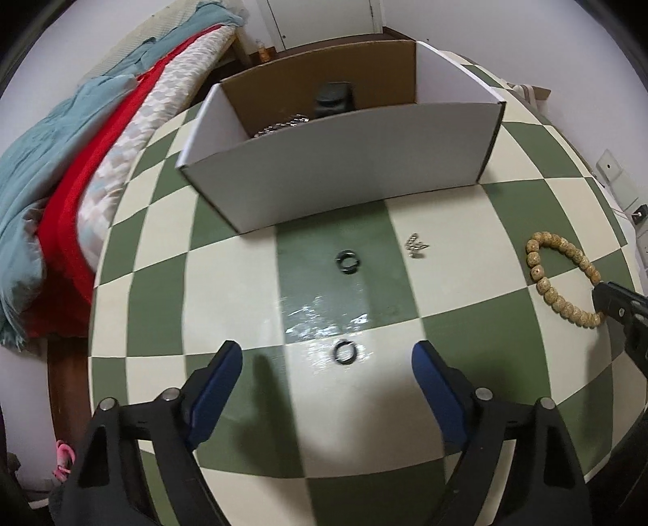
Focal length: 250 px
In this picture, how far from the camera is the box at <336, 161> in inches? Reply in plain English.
The box at <336, 161> has a depth from the camera of 4.7in.

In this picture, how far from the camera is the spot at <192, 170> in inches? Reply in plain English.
The spot at <192, 170> has a depth from the camera of 4.1in.

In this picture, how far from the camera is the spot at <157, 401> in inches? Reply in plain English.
The spot at <157, 401> has a depth from the camera of 2.4in.

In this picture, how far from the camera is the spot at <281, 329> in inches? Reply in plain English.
The spot at <281, 329> has a depth from the camera of 5.4in.

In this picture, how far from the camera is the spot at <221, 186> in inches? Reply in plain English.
The spot at <221, 186> has a depth from the camera of 4.7in.

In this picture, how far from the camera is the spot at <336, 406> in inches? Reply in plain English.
The spot at <336, 406> has a depth from the camera of 4.5in.

